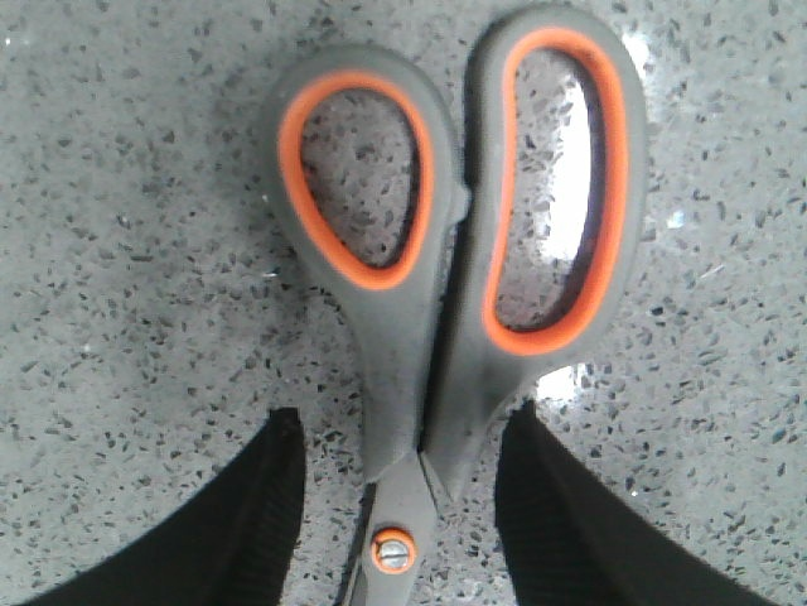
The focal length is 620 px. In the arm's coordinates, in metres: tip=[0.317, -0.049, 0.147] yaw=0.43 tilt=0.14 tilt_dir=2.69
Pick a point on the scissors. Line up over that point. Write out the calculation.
Scissors: at (441, 371)
Spot straight below the gripper: (408, 408)
Gap right in the picture ~ 0.006 m
Gap up in the picture ~ 0.009 m
Picture right, in the arm's axes = (cos(yaw), sin(yaw)) = (cos(0.43), sin(0.43)) = (0.909, 0.417)
Picture up, in the arm's axes = (-sin(yaw), cos(yaw)) = (-0.417, 0.909)
Move = gap right * picture right + gap up * picture up = 0.006 * (0.909, 0.417) + 0.009 * (-0.417, 0.909) = (0.002, 0.011) m
New position = tip + move = (0.317, -0.049) + (0.002, 0.011) = (0.319, -0.038) m
Distance to move = sqrt(0.002**2 + 0.011**2) = 0.011 m
Lined up to begin with (within 0.02 m)? 0.011 < 0.02, so yes
